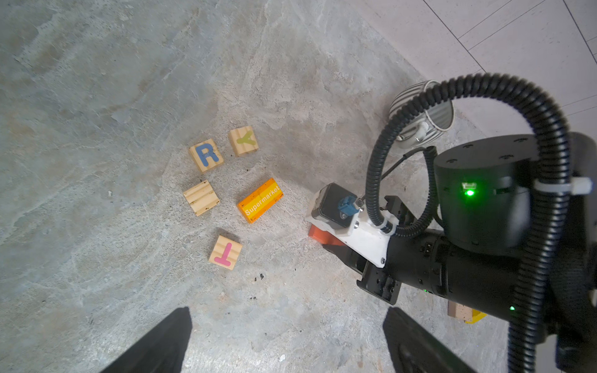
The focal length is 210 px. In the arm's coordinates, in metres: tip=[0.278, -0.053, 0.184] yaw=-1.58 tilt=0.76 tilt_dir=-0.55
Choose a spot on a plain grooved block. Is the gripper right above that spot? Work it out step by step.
Plain grooved block: pixel (202, 198)
Where the gripper would land: (221, 268)
Offset right in the image ≈ -0.027 m
Offset up in the image ≈ 0.076 m
Image right, in the arm's axes = (cos(yaw), sin(yaw)) = (cos(-1.58), sin(-1.58)) = (-0.009, -1.000)
Image up, in the arm's axes = (-sin(yaw), cos(yaw)) = (1.000, -0.009)
Move = offset right × image right + offset up × image up = -0.027 × (-0.009, -1.000) + 0.076 × (1.000, -0.009) = (0.076, 0.026) m
Target = tip + move = (0.278, -0.053) + (0.076, 0.026) = (0.354, -0.027) m
Length of the move = √(0.076² + 0.026²) = 0.080 m
Lined up (within 0.02 m)? 0.080 ≥ 0.02, so no
